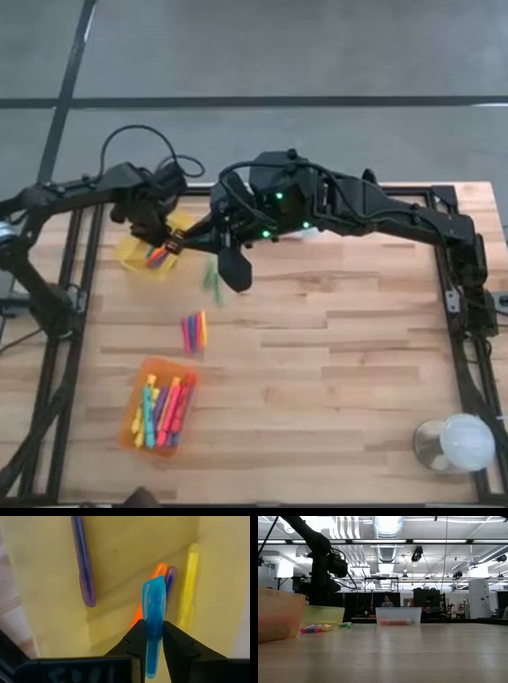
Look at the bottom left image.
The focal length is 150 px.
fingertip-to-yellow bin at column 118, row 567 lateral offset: Left 3.3 centimetres
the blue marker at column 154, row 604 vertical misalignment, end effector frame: Up 2.0 centimetres
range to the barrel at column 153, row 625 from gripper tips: 1.3 centimetres
